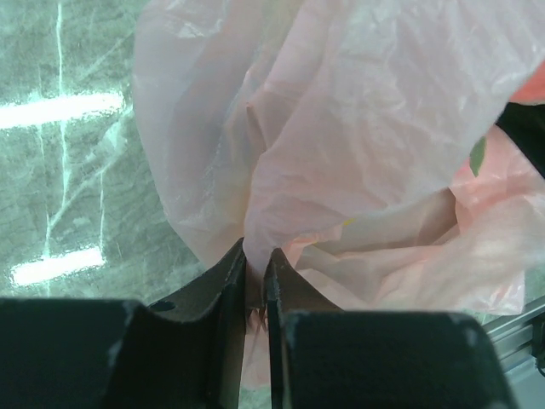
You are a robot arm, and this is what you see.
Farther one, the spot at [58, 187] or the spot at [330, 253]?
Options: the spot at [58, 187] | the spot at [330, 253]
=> the spot at [330, 253]
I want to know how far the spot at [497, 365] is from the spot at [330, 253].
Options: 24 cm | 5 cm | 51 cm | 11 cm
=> 24 cm
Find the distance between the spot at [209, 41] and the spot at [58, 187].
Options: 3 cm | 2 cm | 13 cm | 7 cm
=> 13 cm
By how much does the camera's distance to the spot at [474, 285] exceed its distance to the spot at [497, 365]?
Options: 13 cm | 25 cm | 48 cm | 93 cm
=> 25 cm
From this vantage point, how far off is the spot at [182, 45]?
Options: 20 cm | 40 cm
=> 20 cm
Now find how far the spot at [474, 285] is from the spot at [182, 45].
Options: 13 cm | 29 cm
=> 29 cm
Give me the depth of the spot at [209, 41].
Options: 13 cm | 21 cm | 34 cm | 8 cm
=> 21 cm
